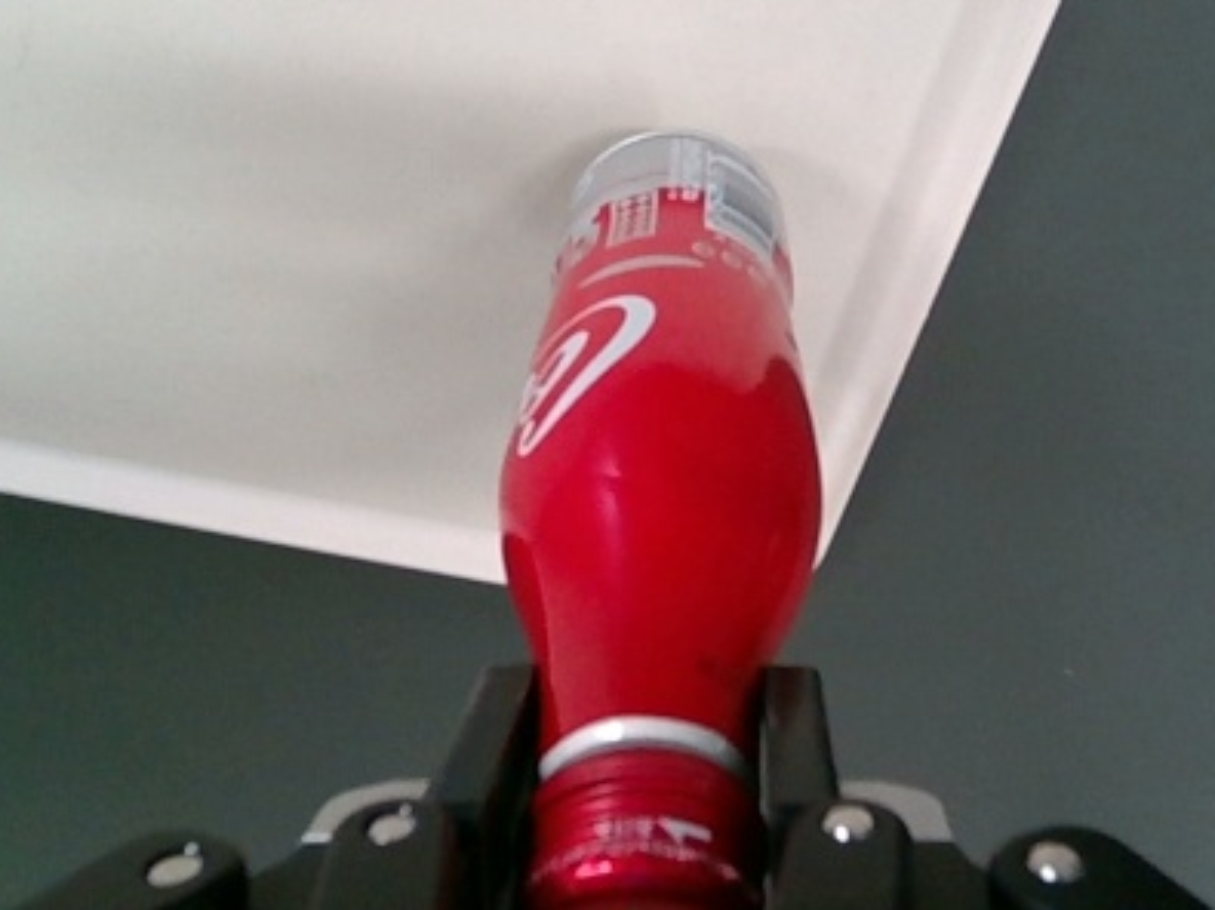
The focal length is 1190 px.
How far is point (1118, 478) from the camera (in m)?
0.358
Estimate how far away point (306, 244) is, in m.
0.300
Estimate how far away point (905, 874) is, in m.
0.101
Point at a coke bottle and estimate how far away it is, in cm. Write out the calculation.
Position in the image: (656, 478)
Endpoints: (509, 582), (807, 582)
Apparent size = 807 - 509 = 298 px
Physical size ~ 4.0 cm
Distance from the camera = focal length * physical size / apparent size = 1190 * 4.0 / 298 = 16.0 cm
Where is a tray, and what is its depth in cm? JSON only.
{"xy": [176, 47], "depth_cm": 27.5}
